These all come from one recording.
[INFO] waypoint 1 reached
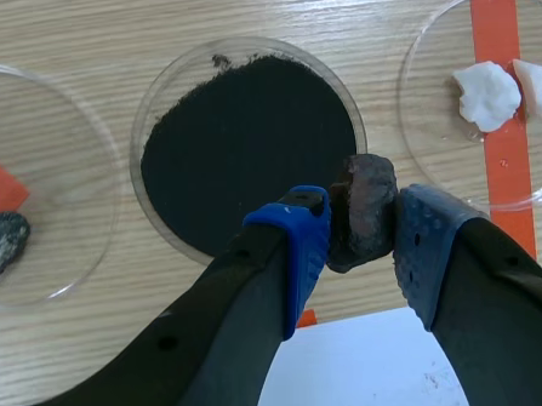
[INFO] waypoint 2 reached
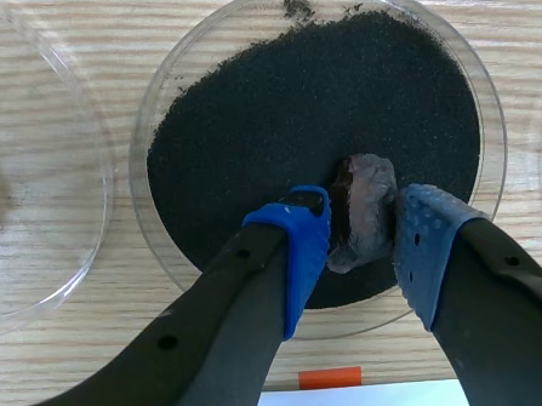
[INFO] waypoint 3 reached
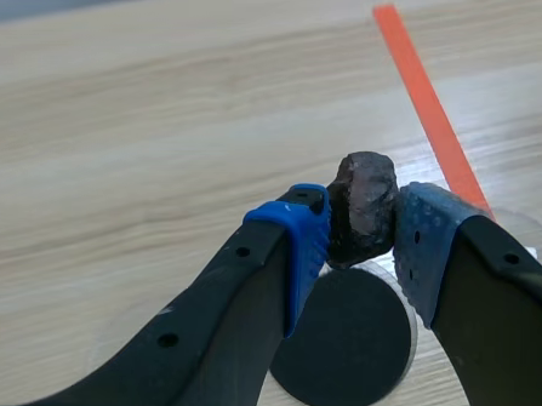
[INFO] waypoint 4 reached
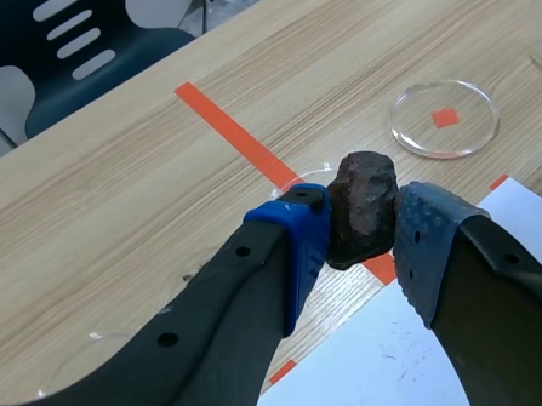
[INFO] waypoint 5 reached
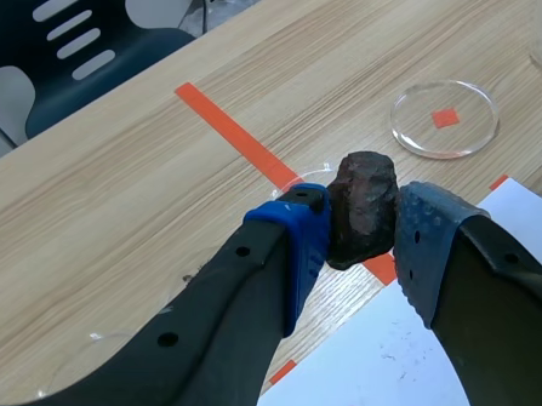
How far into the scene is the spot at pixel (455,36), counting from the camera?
0.463 m
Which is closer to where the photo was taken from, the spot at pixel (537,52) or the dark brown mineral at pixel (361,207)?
the dark brown mineral at pixel (361,207)
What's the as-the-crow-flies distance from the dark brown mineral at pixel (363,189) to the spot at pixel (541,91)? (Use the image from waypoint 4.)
0.353 m
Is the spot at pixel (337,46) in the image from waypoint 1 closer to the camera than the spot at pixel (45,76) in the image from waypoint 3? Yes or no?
yes
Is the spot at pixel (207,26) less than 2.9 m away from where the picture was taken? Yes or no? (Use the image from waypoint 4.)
yes
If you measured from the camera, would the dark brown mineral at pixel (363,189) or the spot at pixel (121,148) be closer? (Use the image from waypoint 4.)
the dark brown mineral at pixel (363,189)
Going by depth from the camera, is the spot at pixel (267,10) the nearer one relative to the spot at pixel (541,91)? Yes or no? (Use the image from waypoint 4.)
no
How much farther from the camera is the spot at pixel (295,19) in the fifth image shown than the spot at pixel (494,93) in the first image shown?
0.361 m
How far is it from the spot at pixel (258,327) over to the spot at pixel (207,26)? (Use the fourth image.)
1.668 m
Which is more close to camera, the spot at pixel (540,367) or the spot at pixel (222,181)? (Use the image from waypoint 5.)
the spot at pixel (540,367)
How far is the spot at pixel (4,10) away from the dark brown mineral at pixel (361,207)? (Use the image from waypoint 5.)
0.954 m
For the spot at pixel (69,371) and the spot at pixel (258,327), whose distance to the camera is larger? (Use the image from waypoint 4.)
the spot at pixel (69,371)
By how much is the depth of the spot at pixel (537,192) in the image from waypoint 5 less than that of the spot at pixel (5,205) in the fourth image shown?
0.125 m
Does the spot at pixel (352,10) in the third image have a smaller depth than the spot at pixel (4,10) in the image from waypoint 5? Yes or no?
yes
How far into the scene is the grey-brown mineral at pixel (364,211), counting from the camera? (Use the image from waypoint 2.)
0.137 m
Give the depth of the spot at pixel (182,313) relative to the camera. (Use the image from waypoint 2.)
0.090 m
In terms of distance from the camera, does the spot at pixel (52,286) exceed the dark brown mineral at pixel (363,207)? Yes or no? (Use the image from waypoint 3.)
yes
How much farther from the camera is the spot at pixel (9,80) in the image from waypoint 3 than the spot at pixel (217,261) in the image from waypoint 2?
0.266 m
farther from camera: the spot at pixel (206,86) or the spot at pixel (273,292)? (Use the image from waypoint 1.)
the spot at pixel (206,86)
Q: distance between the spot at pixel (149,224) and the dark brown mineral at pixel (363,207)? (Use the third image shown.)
0.204 m
